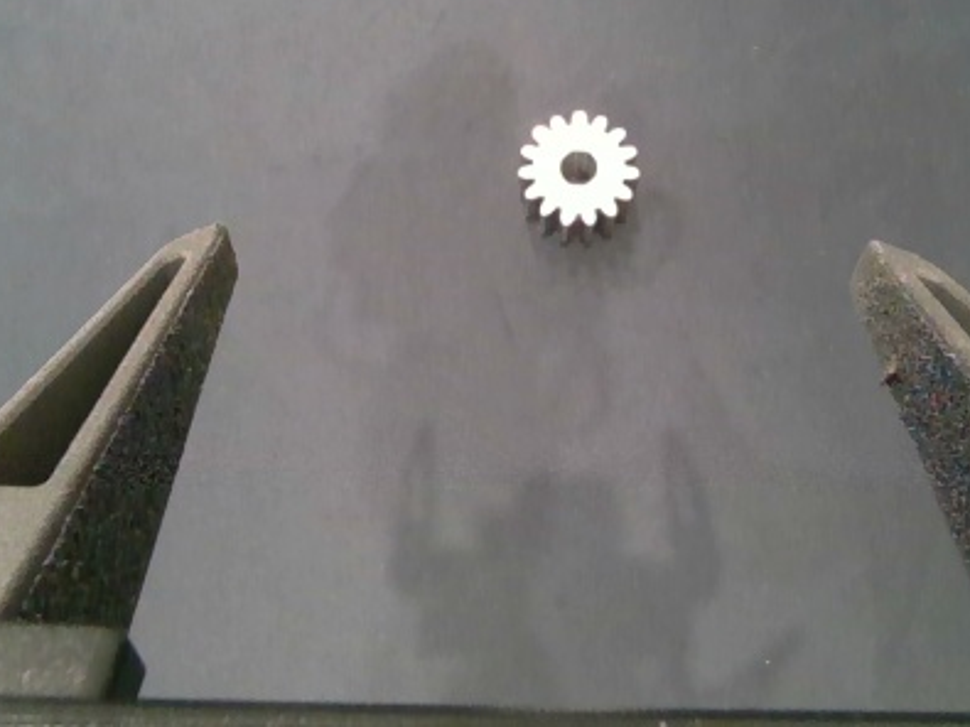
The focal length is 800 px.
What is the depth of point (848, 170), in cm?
36.2
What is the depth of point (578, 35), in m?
0.384
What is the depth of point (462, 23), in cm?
38.9
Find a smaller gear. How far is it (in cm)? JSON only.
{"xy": [580, 173], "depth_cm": 35.9}
